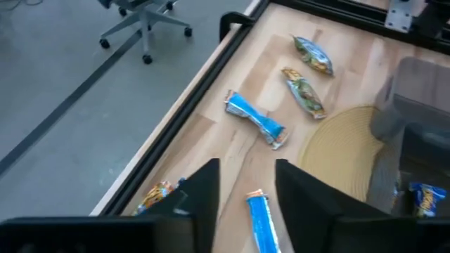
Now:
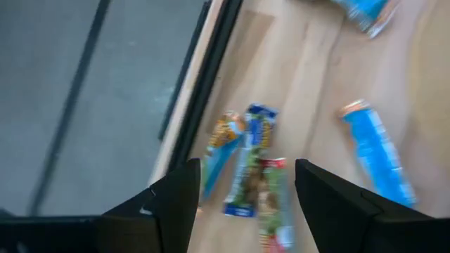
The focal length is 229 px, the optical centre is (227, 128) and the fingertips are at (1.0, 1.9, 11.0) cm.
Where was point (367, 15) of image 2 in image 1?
[271, 134]
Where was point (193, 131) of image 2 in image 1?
[132, 190]
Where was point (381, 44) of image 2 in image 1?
[279, 154]
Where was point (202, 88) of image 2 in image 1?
[149, 160]
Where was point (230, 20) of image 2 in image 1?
[184, 116]
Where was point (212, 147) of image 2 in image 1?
[142, 205]
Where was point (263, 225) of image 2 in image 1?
out of view
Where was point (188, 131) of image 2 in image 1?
[127, 189]
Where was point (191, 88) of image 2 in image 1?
[140, 157]
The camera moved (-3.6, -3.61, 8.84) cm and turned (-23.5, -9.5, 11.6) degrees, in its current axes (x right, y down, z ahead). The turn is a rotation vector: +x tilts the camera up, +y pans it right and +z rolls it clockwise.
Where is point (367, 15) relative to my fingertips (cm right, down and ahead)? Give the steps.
In image 1: (271, 134)
Lens distortion: small
Without the rotation = (271, 134) rotated by (23.5, 9.5, -11.6) degrees = (308, 19)
Parallax in x = 308 - 367 = -59 px
Pixels from centre = 308 - 227 = 81 px
Depth = (focal length × move right - pixels from centre × move ahead) / parallax = (229 × (-3.6) - 81 × 8.84) / (-59) = (-824.4 - 716.04) / (-59) = -1540.44 / (-59) = 26.1 cm
Right of the camera ≈ 16.3 cm
Down from the camera ≈ -13.2 cm
From the fingertips = (right, down, depth) - fingertips = (16.3, -13.2, 26.1) - (1.0, 1.9, 11.0) = (15.3, -15.1, 15.1) cm
Between the fingers? no
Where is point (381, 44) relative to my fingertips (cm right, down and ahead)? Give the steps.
In image 1: (279, 154)
Lens distortion: small
Without the rotation = (279, 154) rotated by (23.5, 9.5, -11.6) degrees = (319, 40)
Parallax in x = 319 - 381 = -62 px
Pixels from centre = 319 - 227 = 92 px
Depth = (focal length × move right - pixels from centre × move ahead) / parallax = (229 × (-3.6) - 92 × 8.84) / (-62) = (-824.4 - 813.28) / (-62) = -1637.68 / (-62) = 26.4 cm
Right of the camera ≈ 18.1 cm
Down from the camera ≈ -9.9 cm
From the fingertips = (right, down, depth) - fingertips = (18.1, -9.9, 26.4) - (1.0, 1.9, 11.0) = (17.1, -11.8, 15.4) cm
Between the fingers? no
